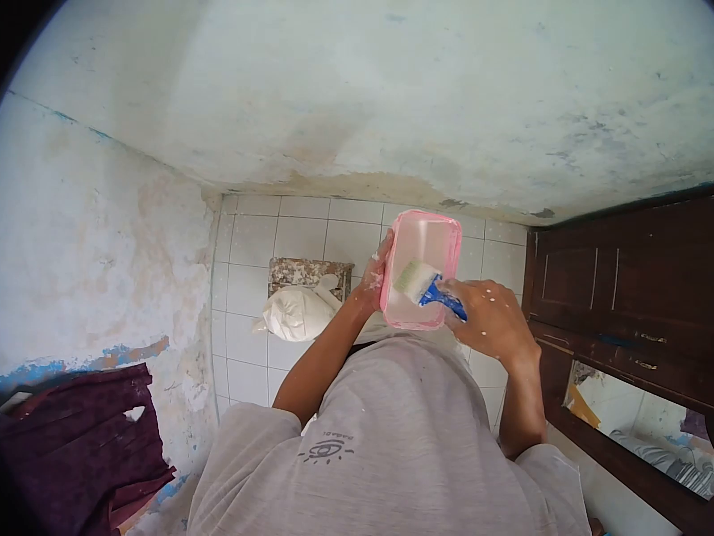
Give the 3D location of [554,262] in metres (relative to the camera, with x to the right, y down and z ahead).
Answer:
(1.020, -0.037, 1.164)

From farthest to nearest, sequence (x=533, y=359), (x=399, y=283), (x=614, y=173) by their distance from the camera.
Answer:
(x=614, y=173)
(x=399, y=283)
(x=533, y=359)

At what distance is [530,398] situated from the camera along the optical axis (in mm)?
280

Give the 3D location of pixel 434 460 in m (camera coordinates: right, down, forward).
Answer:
(0.069, 0.183, 0.207)

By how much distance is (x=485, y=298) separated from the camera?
0.978 ft

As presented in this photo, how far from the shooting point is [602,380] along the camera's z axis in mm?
686

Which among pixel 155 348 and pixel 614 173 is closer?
pixel 614 173

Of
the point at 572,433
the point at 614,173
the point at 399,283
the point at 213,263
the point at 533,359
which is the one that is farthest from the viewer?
the point at 213,263

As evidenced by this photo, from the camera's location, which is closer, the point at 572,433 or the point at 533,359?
the point at 533,359

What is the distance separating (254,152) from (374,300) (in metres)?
0.762

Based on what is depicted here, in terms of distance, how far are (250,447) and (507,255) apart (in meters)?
1.604

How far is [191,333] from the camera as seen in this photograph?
1361 millimetres

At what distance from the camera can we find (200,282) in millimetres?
1426

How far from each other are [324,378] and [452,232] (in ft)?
1.065

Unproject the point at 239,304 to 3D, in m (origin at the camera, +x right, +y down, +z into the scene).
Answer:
(-0.712, 0.208, 1.538)

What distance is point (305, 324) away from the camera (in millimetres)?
971

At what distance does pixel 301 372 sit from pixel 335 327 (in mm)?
98

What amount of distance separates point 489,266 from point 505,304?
1.334 m

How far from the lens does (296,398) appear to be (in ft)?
1.336

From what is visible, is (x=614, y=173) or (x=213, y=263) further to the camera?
(x=213, y=263)

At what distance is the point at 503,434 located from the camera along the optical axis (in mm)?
335

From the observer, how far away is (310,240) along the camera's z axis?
5.016ft

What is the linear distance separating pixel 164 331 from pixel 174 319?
0.386 ft
